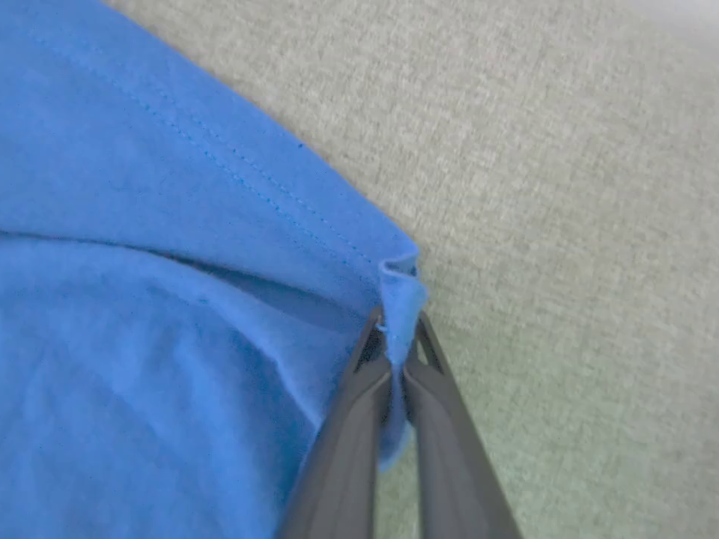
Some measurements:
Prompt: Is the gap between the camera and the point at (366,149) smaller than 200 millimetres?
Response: yep

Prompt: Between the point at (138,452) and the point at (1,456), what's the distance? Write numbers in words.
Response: thirty-two millimetres

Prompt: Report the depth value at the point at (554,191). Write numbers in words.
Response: one hundred eight millimetres

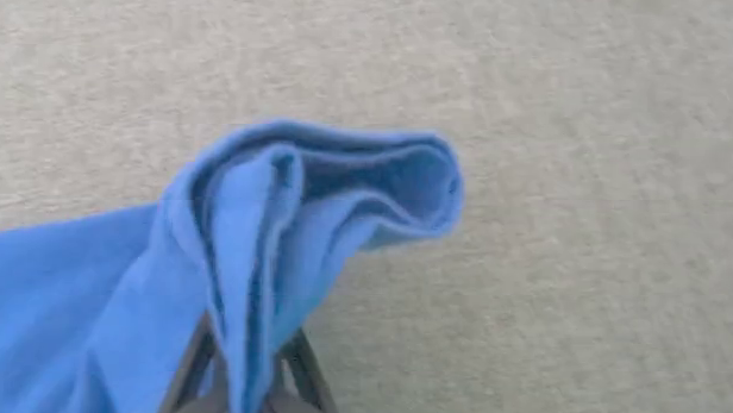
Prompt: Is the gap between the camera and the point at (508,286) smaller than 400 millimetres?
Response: yep

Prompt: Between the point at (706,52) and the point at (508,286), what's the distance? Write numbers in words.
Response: one hundred two millimetres

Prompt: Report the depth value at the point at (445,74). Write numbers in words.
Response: one hundred ninety-nine millimetres

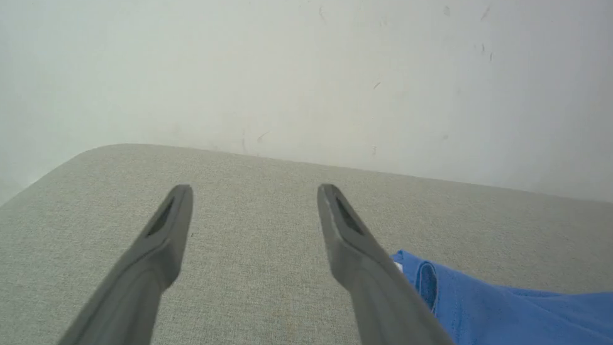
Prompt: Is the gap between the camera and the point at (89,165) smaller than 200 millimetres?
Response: nope

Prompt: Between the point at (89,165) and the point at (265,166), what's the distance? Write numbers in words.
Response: two hundred sixty-seven millimetres

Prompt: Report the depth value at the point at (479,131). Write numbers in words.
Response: six hundred thirty-four millimetres

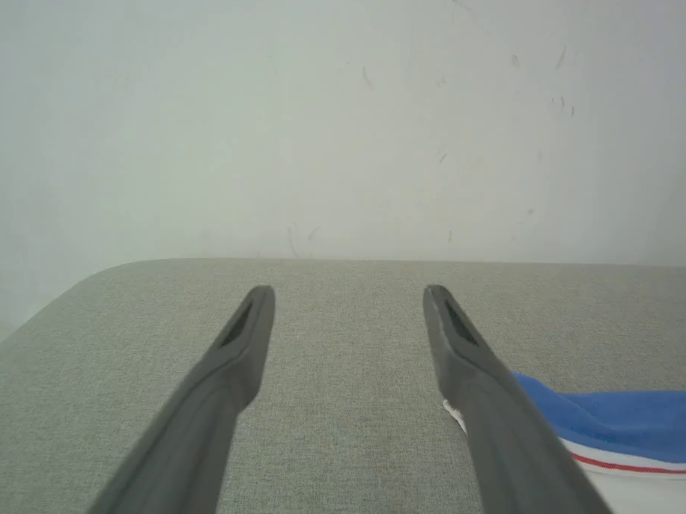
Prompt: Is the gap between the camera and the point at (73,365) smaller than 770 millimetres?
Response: yep

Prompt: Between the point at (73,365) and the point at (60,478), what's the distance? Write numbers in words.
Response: one hundred fifteen millimetres

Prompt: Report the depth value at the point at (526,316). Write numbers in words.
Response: three hundred fifty millimetres

